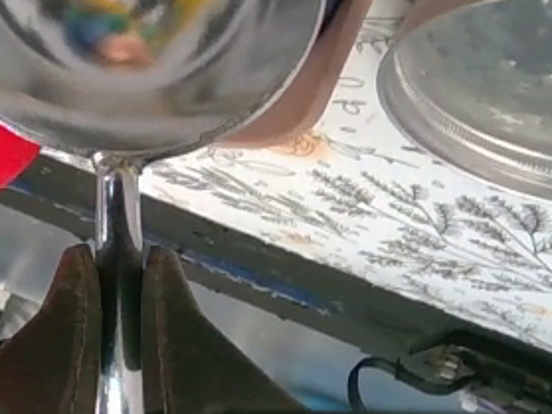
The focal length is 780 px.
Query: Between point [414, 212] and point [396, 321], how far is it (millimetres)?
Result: 150
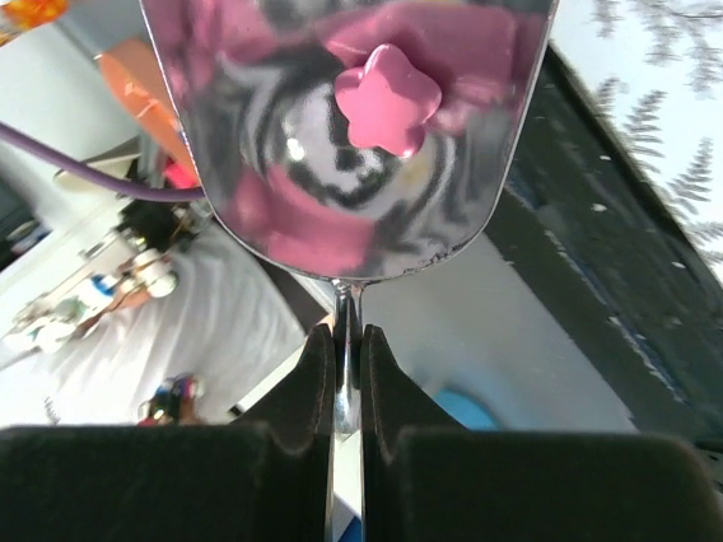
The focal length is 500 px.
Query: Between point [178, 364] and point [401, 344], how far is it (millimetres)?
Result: 473
